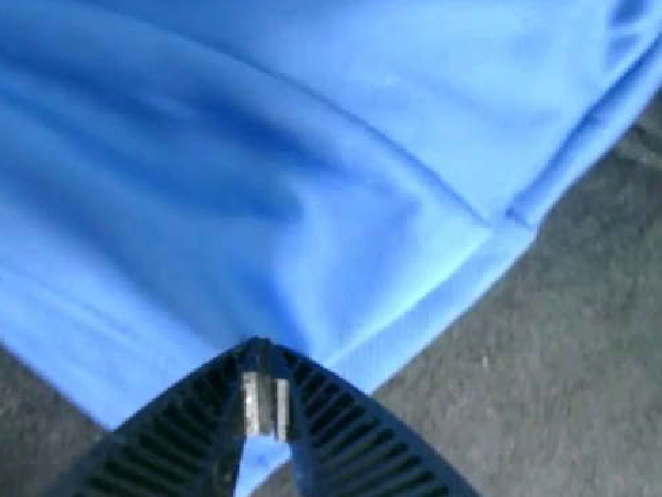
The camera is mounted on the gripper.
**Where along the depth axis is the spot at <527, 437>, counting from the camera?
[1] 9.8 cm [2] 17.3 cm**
[2]

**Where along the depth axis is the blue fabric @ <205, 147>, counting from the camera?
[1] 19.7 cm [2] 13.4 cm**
[2]

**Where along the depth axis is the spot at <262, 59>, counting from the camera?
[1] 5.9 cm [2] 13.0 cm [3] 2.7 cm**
[2]

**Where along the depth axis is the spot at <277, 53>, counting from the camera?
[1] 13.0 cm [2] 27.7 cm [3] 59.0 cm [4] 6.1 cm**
[1]

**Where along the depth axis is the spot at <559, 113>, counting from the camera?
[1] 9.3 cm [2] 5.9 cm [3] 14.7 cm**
[3]

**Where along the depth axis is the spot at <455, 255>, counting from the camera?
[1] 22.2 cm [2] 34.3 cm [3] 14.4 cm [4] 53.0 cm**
[3]

